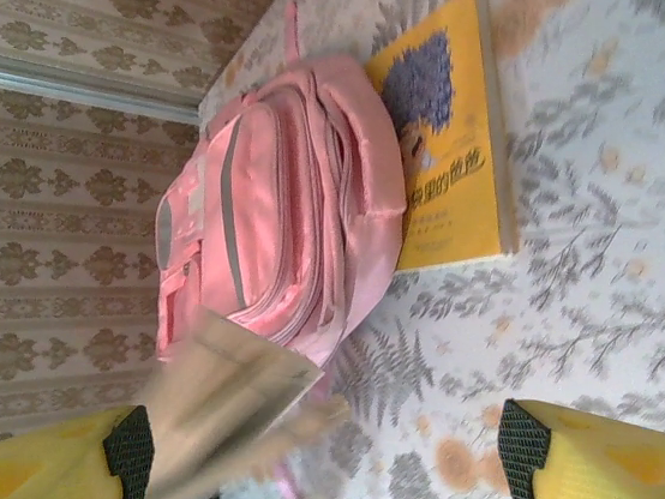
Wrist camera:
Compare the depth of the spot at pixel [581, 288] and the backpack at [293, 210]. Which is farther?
backpack at [293, 210]

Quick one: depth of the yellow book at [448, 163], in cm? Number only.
36.9

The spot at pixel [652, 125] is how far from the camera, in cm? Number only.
27.1

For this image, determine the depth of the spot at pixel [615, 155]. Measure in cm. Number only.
28.6

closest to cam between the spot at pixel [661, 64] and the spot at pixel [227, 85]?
spot at pixel [661, 64]

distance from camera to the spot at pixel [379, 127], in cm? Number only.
38.1

